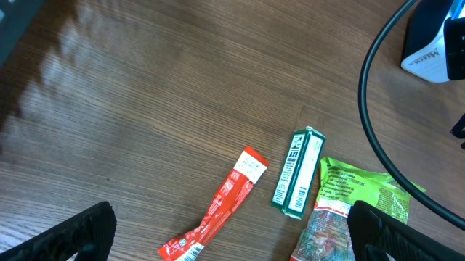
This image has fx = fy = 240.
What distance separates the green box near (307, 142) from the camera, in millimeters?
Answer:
The green box near (307, 142) sits about 260 millimeters away.
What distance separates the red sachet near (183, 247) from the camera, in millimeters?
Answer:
The red sachet near (183, 247) sits about 236 millimeters away.
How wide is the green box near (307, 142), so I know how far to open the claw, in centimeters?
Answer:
Probably around 3.4 centimeters.
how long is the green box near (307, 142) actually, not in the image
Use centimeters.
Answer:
close to 9.6 centimeters
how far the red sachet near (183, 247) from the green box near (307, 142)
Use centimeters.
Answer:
Roughly 17.0 centimeters in a straight line.
